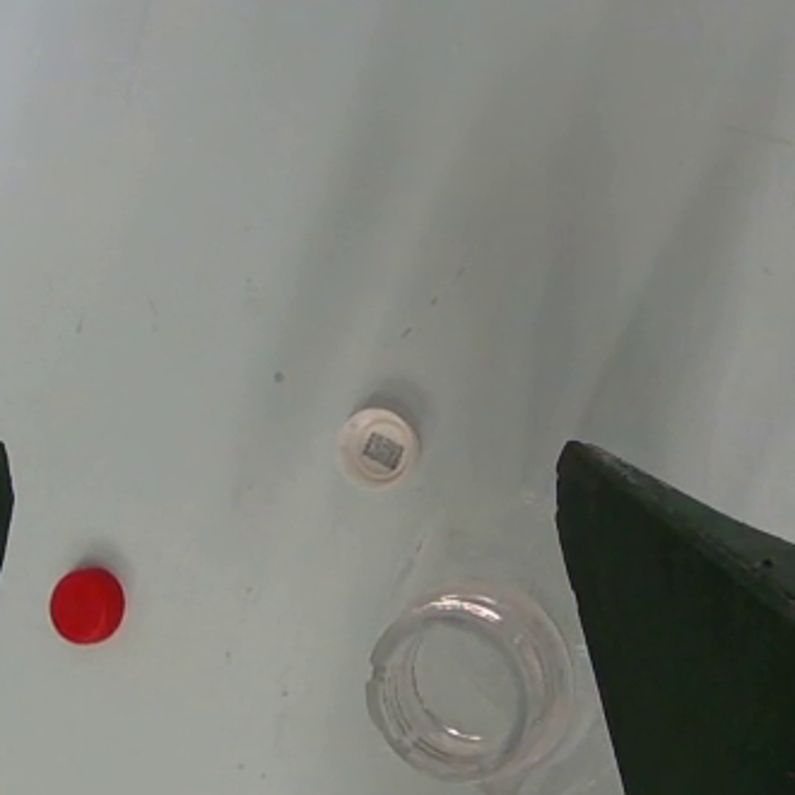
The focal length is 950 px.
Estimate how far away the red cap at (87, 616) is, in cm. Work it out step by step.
Actual size ≈ 3.2 cm
Opposite edges: (87, 567), (87, 644)
Apparent size = 644 − 567 = 77 px
Depth = focal length × actual size ÷ apparent size = 950 × 3.2 ÷ 77 = 39.5 cm
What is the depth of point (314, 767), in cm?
36.4
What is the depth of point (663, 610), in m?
0.107
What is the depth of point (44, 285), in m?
0.452
